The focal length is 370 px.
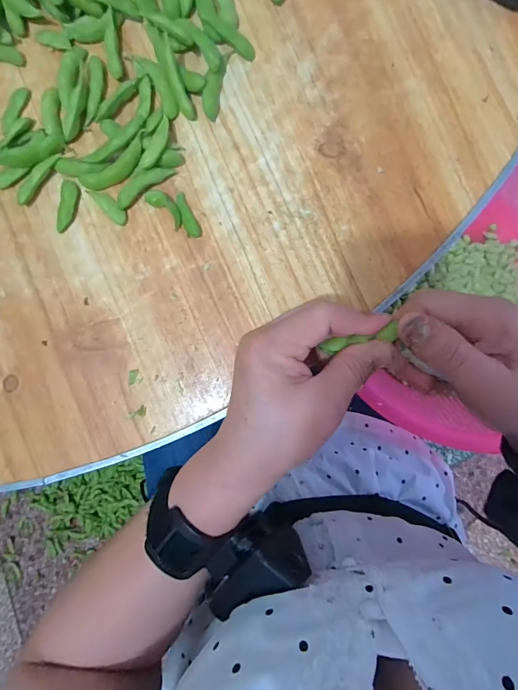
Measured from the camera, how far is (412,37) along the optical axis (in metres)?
0.265

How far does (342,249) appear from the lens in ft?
0.889

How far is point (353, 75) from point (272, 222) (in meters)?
0.127

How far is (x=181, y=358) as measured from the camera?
0.282 meters

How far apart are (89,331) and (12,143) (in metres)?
0.153

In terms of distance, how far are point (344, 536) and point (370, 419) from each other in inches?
6.72

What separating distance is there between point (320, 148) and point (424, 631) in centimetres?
29.4

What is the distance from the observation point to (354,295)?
27.0 cm

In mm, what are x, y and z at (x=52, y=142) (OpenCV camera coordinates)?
(-154, -154, 278)

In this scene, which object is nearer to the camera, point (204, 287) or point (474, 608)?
point (474, 608)

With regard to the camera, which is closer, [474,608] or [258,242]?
[474,608]

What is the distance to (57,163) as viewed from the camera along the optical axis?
0.920 ft

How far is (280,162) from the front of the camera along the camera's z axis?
0.902 ft

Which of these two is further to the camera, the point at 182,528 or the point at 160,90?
the point at 160,90

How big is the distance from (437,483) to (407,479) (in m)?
0.061

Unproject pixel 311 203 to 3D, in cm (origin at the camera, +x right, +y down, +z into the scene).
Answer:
(4.1, -10.7, 27.3)

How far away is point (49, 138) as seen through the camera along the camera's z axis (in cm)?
27.8

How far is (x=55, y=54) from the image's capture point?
286mm

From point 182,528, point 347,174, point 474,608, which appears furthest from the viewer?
point 347,174

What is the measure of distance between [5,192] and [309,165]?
23.6 cm

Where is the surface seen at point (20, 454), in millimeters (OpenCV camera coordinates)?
(-179, 80, 290)

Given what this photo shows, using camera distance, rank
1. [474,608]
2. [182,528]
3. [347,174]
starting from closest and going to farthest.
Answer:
[474,608] < [182,528] < [347,174]

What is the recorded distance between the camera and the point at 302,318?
0.615 ft
